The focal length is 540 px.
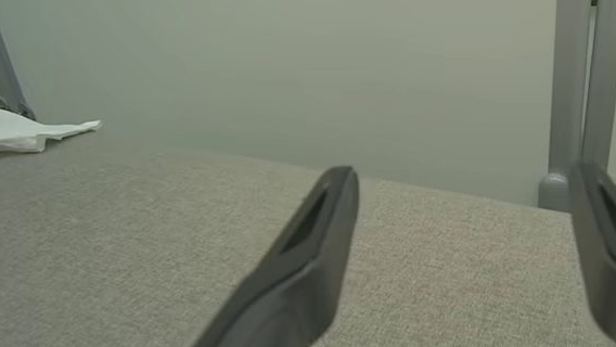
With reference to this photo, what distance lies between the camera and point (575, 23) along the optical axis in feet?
1.548

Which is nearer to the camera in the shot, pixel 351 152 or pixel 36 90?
pixel 351 152

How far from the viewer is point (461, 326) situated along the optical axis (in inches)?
9.34

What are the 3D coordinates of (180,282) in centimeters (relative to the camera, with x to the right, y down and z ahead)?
(-6.3, 5.6, 30.7)

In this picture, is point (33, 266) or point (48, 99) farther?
point (48, 99)

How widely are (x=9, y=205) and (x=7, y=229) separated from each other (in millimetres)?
34

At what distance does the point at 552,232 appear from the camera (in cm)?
28.9

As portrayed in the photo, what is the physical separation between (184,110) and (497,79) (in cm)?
44.7

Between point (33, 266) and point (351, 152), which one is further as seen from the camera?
point (351, 152)

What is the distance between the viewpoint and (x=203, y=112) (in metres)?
0.785

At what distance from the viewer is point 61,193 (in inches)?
16.52

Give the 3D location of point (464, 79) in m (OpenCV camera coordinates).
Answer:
(0.171, -0.103, 0.563)

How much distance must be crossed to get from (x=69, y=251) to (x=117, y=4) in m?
0.511

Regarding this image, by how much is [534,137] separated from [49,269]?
0.450 meters

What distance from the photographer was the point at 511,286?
25.5cm

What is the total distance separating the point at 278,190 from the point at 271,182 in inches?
0.52

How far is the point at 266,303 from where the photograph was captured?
82mm

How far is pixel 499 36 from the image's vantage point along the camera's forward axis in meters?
0.520

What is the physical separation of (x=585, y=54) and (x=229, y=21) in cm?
42.7

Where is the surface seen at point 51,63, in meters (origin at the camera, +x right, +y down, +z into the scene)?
(-0.368, -0.165, 0.886)

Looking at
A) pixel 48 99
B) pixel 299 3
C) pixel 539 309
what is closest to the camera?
pixel 539 309

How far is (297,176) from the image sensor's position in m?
0.411

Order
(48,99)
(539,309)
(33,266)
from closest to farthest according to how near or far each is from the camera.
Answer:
(539,309), (33,266), (48,99)
